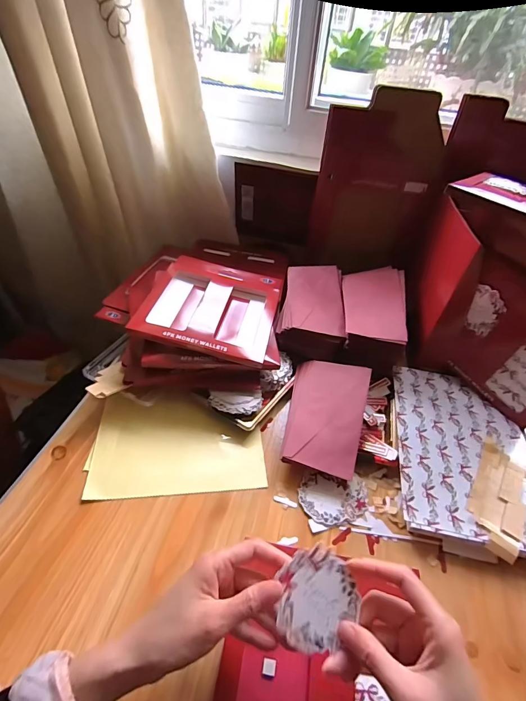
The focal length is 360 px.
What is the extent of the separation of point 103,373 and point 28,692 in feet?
1.177

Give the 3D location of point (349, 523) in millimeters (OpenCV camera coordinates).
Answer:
(104, 207, 435)

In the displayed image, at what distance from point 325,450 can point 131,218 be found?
0.644 meters

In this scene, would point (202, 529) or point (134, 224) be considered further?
point (134, 224)

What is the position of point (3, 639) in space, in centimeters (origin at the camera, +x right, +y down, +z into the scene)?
(-24.0, 26.7, 33.6)

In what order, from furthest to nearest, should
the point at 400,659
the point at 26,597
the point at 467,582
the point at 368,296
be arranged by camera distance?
the point at 368,296
the point at 467,582
the point at 26,597
the point at 400,659

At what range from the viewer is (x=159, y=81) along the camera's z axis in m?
0.647

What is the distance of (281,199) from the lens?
30.19 inches

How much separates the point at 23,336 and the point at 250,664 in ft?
3.552

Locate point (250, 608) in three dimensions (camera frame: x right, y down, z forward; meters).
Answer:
(-0.010, 0.198, 0.279)

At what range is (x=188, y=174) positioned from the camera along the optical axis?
0.744 m

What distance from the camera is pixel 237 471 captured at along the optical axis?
1.556 feet

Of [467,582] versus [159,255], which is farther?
[159,255]

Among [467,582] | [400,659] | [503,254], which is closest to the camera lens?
[400,659]

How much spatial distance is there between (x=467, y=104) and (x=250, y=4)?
89.3 cm

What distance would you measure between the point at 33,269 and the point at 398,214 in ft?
2.995

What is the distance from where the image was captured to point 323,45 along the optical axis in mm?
685

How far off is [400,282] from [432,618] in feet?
1.659

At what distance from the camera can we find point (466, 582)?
39.8cm

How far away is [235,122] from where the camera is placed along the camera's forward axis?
764 mm

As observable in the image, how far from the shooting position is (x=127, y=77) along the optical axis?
611 millimetres

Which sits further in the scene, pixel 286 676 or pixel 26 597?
pixel 26 597

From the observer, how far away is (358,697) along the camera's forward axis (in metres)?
0.310
